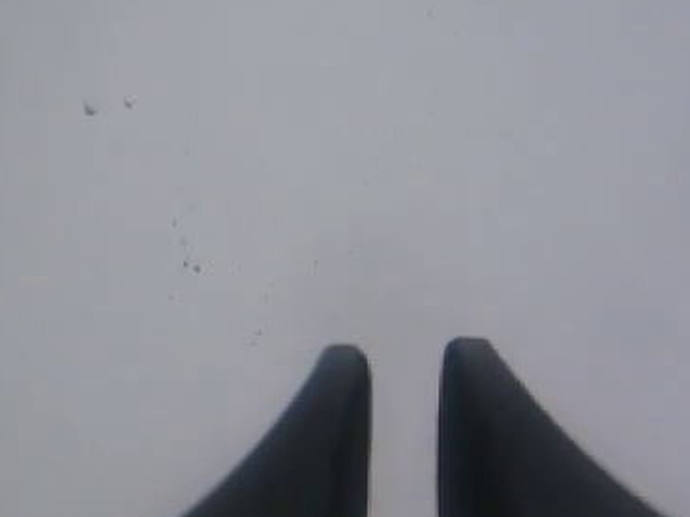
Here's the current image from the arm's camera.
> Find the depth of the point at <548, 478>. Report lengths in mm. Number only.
82
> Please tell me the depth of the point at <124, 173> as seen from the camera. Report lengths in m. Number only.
0.687
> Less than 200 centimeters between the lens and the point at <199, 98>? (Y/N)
Y.
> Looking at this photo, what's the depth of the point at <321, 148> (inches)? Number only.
28.0
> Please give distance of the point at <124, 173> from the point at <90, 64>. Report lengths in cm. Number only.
8.1
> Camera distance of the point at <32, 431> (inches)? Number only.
28.2
